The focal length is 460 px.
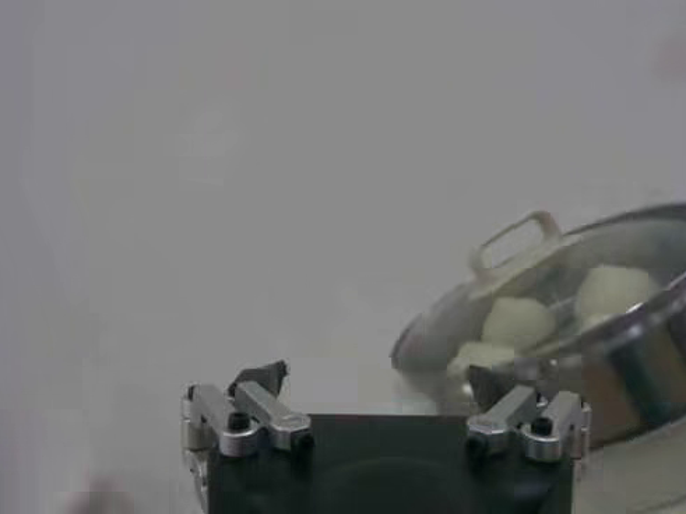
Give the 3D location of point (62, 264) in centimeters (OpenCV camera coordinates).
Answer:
(-37.9, 1.1, 63.1)

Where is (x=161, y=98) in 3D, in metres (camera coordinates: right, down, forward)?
(-0.246, -0.215, 0.630)

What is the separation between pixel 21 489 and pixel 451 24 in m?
0.866

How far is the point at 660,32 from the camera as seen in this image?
0.644 m

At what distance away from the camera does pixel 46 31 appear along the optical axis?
62.3 centimetres

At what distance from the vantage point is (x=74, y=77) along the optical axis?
0.626 meters

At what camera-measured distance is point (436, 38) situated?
0.639 m

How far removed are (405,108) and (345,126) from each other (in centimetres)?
8.8

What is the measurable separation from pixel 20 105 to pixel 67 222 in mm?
167

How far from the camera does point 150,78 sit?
0.629 m

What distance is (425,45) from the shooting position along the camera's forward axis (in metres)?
0.638

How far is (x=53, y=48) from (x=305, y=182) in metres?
0.378

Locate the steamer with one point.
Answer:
(665, 356)

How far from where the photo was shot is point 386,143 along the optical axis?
2.099 feet

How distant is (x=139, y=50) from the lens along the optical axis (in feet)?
2.060
